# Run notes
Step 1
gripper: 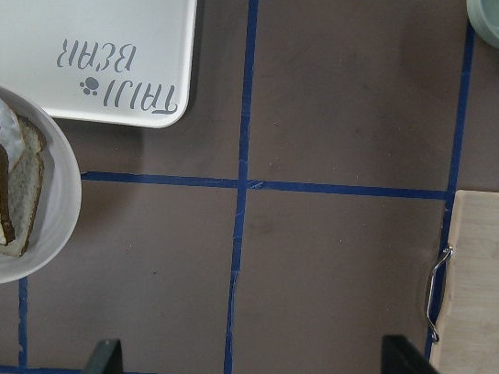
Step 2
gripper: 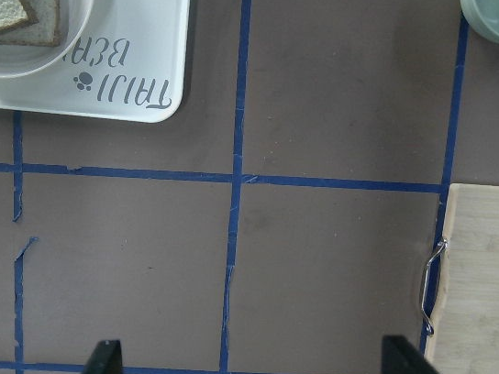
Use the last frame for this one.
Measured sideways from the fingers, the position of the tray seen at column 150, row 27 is 8.4 cm left.
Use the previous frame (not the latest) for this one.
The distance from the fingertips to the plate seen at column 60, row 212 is 32.9 cm.
